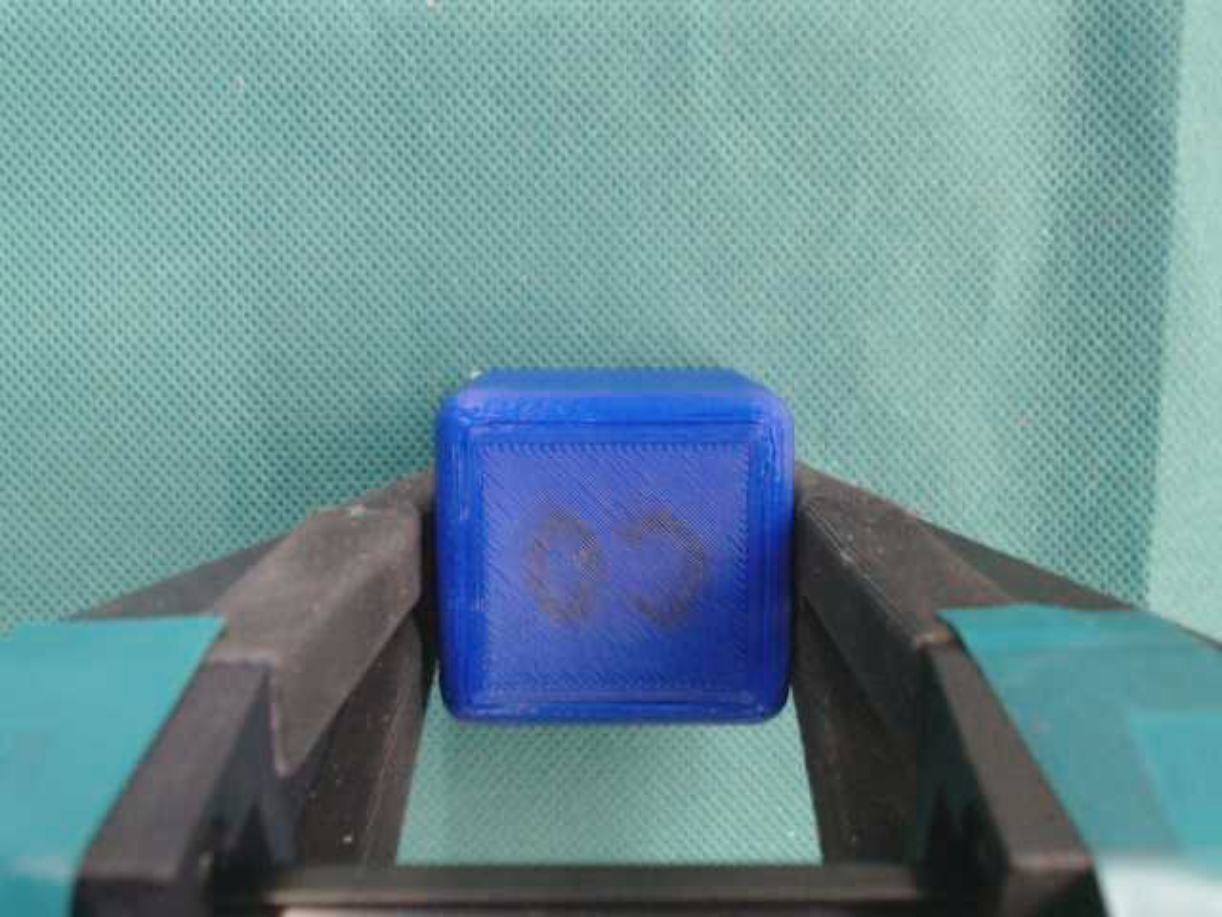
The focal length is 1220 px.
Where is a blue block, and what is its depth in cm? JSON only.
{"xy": [613, 545], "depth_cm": 13.4}
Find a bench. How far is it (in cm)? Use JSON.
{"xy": [611, 174], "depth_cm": 16.5}
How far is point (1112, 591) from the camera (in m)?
0.177
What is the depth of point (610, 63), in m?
0.163
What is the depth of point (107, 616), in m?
0.102
